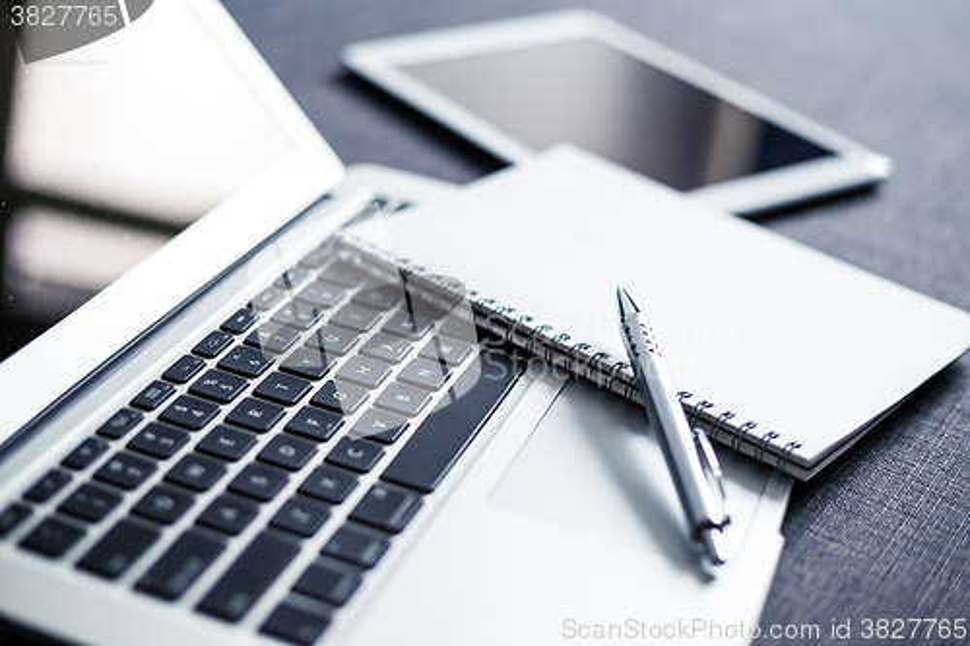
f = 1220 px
Between the spiral wire binding near (573, 354) and the silver pen near (678, 437), the distance is 5.8 cm.
To fit around the spiral wire binding near (573, 354), the fingers should spread 1.0 cm.
The estimate for the length of the spiral wire binding near (573, 354) is 19.1 cm.
Taking its longest dimension, the tablet measures about 29.3 cm.
Width-wise, the pen clip comes in at 0.5 cm.
